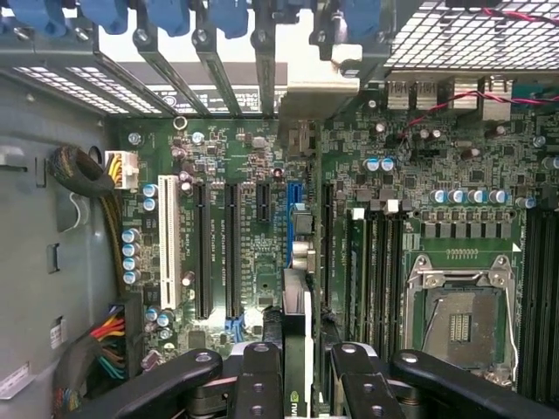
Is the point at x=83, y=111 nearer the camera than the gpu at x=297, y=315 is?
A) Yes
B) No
B)
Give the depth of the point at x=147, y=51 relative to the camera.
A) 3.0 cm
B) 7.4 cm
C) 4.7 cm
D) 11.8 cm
D)
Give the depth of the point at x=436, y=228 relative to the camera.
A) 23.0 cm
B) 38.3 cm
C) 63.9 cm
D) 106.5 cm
A)
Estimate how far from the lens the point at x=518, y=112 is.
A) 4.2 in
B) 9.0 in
B)
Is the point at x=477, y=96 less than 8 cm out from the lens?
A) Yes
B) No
B)
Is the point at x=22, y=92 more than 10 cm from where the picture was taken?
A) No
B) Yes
B)
